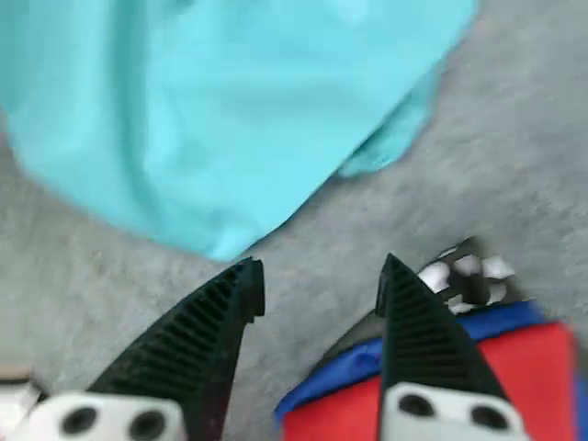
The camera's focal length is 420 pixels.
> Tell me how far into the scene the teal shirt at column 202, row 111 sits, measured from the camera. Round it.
roughly 0.20 metres
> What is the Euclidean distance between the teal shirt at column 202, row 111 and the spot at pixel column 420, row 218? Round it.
roughly 0.13 metres
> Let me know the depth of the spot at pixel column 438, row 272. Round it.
roughly 0.23 metres
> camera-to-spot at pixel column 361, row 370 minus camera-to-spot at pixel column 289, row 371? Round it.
roughly -0.04 metres
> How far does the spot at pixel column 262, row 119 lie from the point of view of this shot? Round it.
roughly 0.20 metres
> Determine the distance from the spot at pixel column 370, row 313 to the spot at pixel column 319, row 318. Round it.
roughly 0.03 metres
